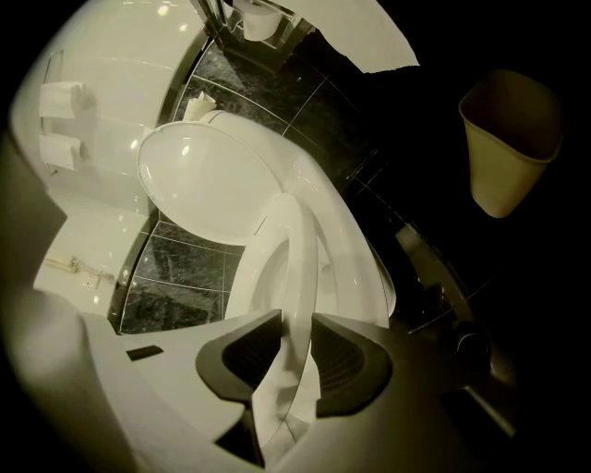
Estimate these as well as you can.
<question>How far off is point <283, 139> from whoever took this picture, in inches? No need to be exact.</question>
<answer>Depth: 15 inches.</answer>
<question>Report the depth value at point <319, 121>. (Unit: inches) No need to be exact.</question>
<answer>Approximately 18 inches.</answer>
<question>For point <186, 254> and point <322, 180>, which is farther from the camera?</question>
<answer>Farther: point <186, 254></answer>
